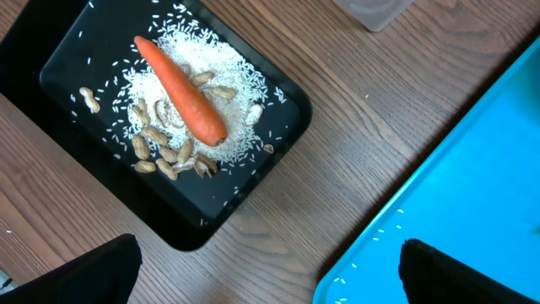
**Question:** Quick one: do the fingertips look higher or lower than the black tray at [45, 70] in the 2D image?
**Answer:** The fingertips are lower in the 2D image.

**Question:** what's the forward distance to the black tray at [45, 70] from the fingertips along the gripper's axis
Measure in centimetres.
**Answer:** 22.6 cm more.

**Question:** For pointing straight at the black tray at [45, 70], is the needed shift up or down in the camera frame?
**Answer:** Needs to go up.

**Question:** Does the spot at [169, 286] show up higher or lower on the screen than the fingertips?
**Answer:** In the frame, the spot at [169, 286] appears lower than the fingertips.

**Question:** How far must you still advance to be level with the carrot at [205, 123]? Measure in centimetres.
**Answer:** Still 15.3 cm.

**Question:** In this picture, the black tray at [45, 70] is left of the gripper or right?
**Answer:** Left, judging by the image.

